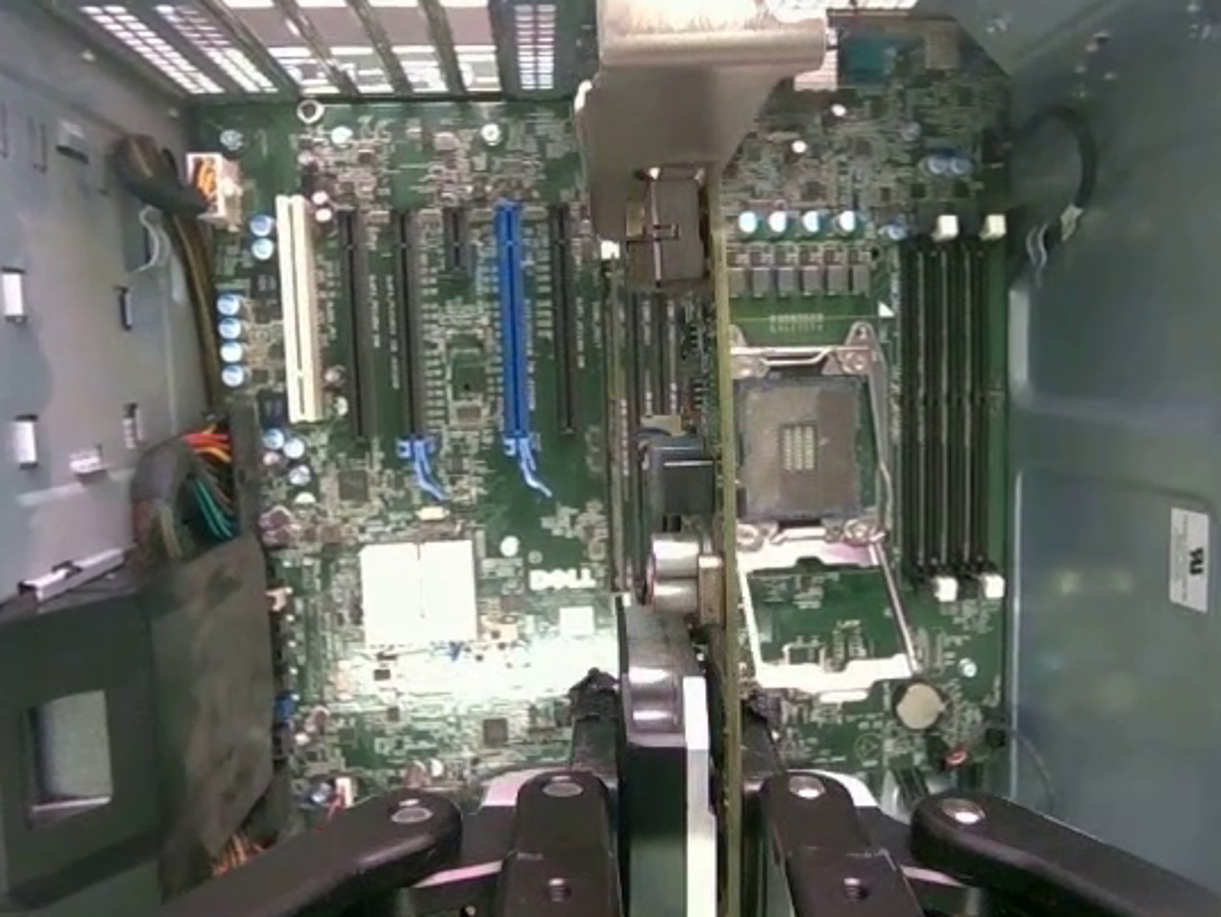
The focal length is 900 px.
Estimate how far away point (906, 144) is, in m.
0.366
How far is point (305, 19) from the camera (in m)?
0.270
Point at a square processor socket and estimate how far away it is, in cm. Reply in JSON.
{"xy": [804, 432], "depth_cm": 37.0}
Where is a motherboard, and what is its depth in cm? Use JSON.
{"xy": [461, 377], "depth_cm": 35.8}
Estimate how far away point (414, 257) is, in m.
0.349
